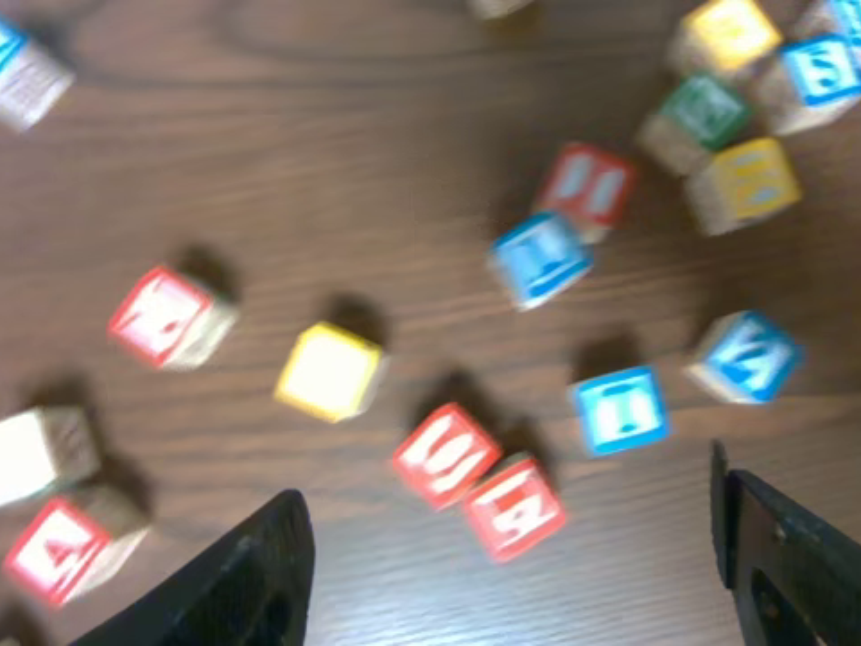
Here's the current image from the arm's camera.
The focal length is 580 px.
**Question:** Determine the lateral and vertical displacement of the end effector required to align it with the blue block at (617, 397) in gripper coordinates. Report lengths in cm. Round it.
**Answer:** 5 cm right / 6 cm down.

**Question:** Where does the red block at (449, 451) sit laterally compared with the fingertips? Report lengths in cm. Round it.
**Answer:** 2 cm left.

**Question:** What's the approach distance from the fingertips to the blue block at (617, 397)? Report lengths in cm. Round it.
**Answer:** 13 cm.

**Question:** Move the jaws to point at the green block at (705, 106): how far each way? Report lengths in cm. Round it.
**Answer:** 9 cm right / 5 cm up.

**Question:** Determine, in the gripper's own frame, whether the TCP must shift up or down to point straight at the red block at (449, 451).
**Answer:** Down.

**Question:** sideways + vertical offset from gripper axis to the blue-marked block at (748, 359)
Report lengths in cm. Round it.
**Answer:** 10 cm right / 4 cm down.

